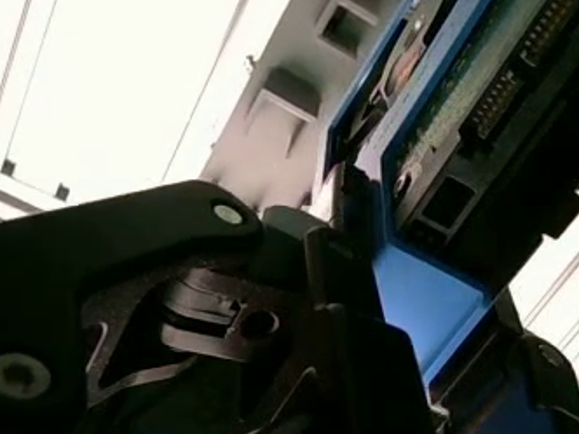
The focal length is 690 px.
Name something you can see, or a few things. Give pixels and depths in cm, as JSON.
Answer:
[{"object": "disk", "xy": [551, 28], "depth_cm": 11.7}]

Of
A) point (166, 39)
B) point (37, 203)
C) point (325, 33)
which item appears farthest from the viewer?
point (37, 203)

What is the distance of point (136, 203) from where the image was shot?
103 mm

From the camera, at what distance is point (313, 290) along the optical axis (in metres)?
0.10

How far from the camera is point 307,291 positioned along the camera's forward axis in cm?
10.9

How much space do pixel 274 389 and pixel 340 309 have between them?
1.6 centimetres

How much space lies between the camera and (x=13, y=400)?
0.07 m

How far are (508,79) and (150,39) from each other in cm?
37.6

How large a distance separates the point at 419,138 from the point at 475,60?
0.02 meters

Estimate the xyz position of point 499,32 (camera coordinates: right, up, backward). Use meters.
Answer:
(0.040, 0.035, -0.131)

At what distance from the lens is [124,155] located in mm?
502

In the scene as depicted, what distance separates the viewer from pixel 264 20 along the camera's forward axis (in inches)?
17.84

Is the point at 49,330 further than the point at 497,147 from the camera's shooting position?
No

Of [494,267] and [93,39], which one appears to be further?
[93,39]

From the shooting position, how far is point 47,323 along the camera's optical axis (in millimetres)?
77

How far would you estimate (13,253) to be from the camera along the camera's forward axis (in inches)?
3.31

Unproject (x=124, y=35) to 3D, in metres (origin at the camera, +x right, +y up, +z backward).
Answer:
(-0.104, 0.115, -0.466)

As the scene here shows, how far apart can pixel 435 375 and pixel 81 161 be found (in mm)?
415
